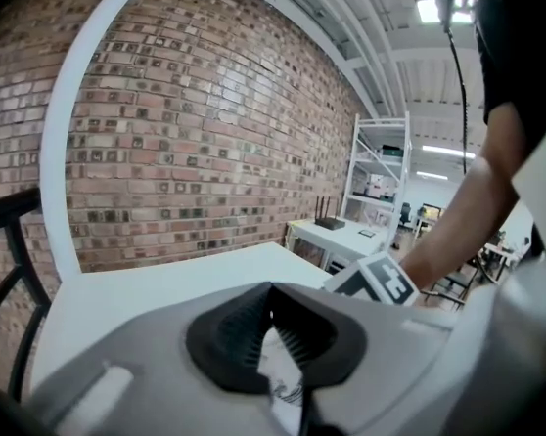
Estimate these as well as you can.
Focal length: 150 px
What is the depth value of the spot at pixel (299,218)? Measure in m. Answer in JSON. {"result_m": 1.215}
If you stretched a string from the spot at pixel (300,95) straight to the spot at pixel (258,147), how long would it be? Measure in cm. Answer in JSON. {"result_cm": 55.3}
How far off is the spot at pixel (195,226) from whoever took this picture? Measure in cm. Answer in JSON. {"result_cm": 66.1}
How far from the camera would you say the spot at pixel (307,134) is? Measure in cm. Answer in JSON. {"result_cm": 100.4}
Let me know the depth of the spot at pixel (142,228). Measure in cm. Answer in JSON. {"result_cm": 50.0}
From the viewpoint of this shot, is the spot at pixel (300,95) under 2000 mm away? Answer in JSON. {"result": true}
